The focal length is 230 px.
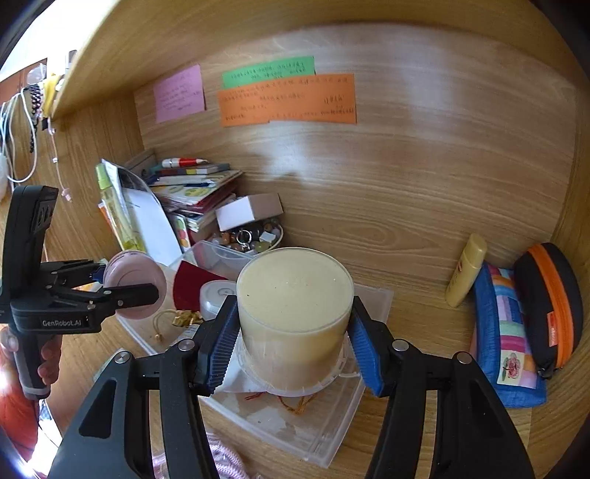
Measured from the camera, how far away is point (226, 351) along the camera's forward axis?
82 mm

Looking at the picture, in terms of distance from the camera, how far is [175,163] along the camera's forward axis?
346 millimetres

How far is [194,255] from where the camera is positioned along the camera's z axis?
0.297 metres

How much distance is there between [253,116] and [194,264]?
0.227m

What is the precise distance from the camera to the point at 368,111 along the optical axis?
222mm

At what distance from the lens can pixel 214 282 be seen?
278 mm

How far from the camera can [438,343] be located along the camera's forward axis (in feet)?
0.711

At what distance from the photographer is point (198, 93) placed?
295 mm

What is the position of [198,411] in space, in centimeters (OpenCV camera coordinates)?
(-2.6, 4.7, 4.8)

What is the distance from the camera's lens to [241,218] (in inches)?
11.90

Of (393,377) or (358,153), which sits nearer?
(393,377)

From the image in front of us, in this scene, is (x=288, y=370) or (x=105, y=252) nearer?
(x=288, y=370)

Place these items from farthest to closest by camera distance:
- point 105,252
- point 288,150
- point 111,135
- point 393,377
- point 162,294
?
point 105,252, point 111,135, point 288,150, point 162,294, point 393,377

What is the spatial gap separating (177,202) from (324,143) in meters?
0.215

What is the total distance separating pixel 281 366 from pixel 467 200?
0.281 metres

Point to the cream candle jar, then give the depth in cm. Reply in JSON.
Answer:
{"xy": [293, 313], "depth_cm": 8.7}

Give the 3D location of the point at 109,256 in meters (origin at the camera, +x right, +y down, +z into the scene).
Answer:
(-0.413, 0.024, 0.399)

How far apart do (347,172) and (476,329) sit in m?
0.255
